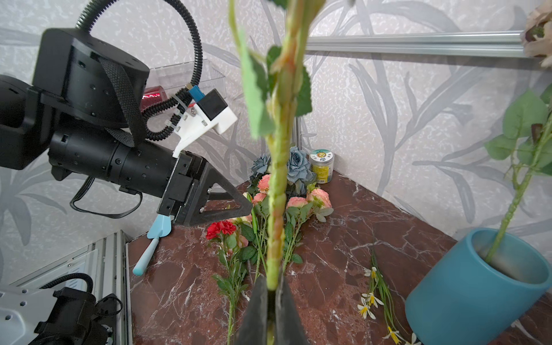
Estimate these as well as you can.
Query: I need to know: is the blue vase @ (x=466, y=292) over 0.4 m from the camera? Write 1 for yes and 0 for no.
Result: 0
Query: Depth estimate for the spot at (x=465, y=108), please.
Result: about 39.2 cm
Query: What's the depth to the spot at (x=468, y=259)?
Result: about 23.6 cm
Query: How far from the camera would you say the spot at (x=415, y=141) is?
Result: about 49.3 cm
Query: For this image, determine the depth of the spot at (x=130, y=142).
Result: about 20.3 cm
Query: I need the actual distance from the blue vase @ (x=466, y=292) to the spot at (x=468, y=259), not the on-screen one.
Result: about 4.3 cm
